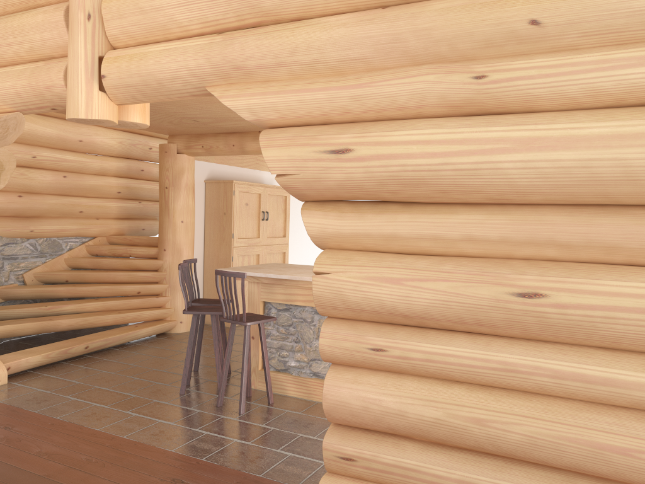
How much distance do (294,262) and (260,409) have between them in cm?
690

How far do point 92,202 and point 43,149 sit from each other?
3.69 ft

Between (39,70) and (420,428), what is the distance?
433 centimetres

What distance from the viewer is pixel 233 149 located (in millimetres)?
8077

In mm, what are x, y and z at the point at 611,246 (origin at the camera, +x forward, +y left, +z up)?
(2951, -1526, -25)

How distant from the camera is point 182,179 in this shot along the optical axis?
8596 millimetres

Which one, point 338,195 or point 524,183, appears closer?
point 524,183

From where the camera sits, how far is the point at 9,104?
205 inches

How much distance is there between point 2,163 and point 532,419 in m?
5.56

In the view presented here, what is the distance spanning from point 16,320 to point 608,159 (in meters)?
6.79

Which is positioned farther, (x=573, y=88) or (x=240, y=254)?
(x=240, y=254)

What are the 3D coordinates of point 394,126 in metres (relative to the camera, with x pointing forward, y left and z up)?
(3.42, -0.44, 0.71)

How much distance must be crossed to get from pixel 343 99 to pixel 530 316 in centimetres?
174

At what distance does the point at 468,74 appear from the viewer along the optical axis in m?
3.22

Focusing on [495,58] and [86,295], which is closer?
[495,58]

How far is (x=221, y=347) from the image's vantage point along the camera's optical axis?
598 cm

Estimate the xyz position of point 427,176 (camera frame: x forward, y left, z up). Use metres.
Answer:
(3.27, -0.61, 0.38)

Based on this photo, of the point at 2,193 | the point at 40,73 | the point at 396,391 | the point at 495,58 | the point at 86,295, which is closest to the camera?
the point at 495,58

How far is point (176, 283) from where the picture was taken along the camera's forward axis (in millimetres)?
8641

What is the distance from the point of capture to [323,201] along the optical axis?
12.6 ft

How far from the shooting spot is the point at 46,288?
7737mm

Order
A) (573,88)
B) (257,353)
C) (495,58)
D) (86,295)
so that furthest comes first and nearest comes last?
(86,295) > (257,353) > (495,58) > (573,88)

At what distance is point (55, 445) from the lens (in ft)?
14.3
